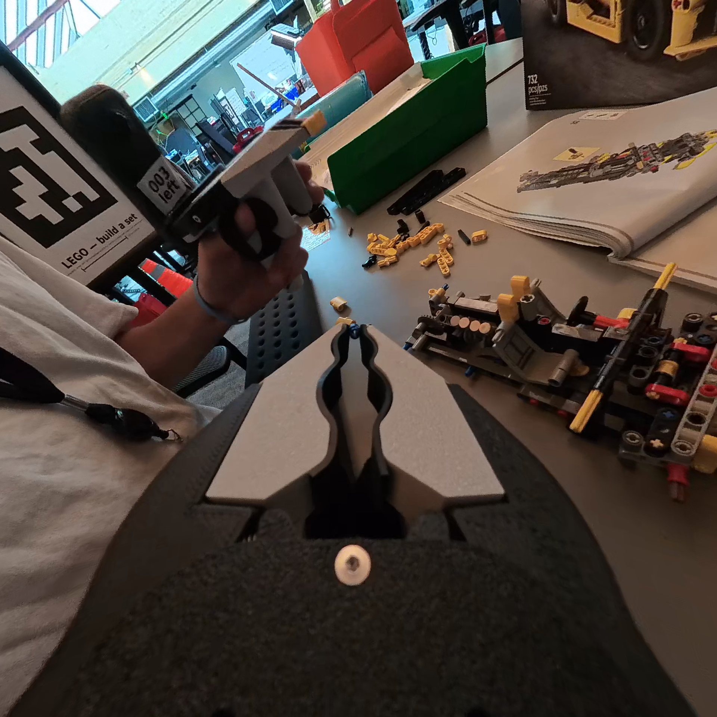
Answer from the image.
Question: what is distance of the green bin at pixel (407, 147) to the camera
1) 86.3 cm 2) 48.7 cm
Answer: 2)

Question: what is distance of the grey worktop at pixel (642, 545) to the camera
1) 4.8 cm 2) 8.0 cm 3) 13.6 cm
Answer: 3)

Question: what is distance of the open instruction booklet at pixel (605, 194) to the camera
1) 36.9 cm 2) 26.1 cm
Answer: 2)

Question: what is distance of the point at (132, 463) to the camera
1) 22.6 cm 2) 62.7 cm 3) 13.6 cm 4) 37.6 cm
Answer: 1)

Question: what is distance of the point at (682, 549) to the camera
1) 13.0 cm 2) 6.2 cm 3) 3.0 cm
Answer: 1)

Question: what is distance of the point at (142, 10) to the camera
1) 409.5 cm 2) 724.5 cm
Answer: 1)

